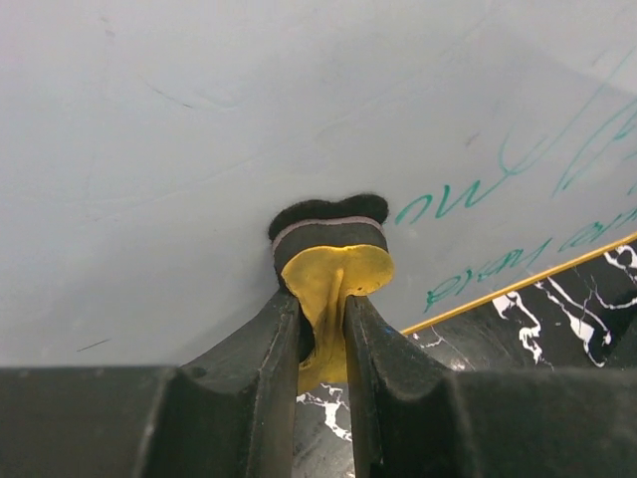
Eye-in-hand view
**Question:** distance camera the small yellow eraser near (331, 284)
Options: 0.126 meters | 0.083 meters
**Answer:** 0.126 meters

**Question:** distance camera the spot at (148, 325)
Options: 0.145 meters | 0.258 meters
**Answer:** 0.145 meters

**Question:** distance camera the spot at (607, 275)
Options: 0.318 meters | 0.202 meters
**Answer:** 0.318 meters

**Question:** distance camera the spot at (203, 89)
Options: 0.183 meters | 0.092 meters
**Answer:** 0.092 meters

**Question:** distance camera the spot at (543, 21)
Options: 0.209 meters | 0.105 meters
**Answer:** 0.105 meters

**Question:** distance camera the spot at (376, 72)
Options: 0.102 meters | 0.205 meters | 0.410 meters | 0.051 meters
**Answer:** 0.102 meters

